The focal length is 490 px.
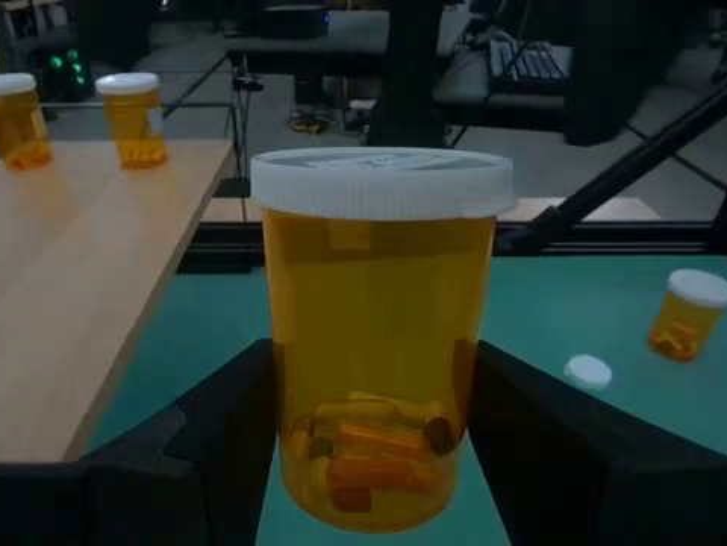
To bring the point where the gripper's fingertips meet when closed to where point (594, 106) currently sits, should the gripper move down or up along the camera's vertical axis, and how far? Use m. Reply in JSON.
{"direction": "up", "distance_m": 0.043}

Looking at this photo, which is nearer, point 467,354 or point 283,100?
point 467,354

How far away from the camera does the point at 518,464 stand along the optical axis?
0.081 meters

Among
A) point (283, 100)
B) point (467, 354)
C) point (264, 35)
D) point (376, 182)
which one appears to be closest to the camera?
point (376, 182)

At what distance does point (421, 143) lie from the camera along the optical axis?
1.535 feet

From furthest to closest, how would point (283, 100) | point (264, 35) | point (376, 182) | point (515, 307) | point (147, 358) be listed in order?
point (283, 100) > point (264, 35) > point (515, 307) > point (147, 358) > point (376, 182)

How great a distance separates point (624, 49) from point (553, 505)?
0.206ft

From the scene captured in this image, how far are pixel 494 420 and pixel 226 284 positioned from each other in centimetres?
45.0

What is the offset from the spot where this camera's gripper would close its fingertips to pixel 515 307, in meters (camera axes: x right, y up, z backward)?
(0.144, -0.013, -0.374)

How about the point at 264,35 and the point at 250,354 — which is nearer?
the point at 250,354

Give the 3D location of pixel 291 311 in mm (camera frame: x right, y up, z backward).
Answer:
(-12, -7, -83)

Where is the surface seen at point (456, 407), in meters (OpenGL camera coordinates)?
(0.017, -0.025, -0.091)

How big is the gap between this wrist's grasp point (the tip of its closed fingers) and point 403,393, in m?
0.027

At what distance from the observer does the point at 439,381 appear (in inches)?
3.38

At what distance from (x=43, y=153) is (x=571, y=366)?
0.435 metres

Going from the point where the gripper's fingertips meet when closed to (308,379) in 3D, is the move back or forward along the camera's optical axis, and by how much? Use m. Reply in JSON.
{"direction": "back", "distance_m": 0.024}

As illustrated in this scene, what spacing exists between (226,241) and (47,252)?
0.284 meters

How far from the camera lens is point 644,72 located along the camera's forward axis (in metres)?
0.068

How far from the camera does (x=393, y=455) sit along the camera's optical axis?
8.6cm

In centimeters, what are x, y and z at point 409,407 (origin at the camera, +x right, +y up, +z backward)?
(0.8, -2.3, -8.5)

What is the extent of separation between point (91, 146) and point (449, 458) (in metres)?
0.445

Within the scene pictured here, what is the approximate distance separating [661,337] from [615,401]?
86 millimetres

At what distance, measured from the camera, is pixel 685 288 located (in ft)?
1.346

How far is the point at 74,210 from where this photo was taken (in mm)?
316

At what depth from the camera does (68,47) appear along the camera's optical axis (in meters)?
3.719

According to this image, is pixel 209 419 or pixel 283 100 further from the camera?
pixel 283 100

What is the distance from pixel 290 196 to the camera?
72mm
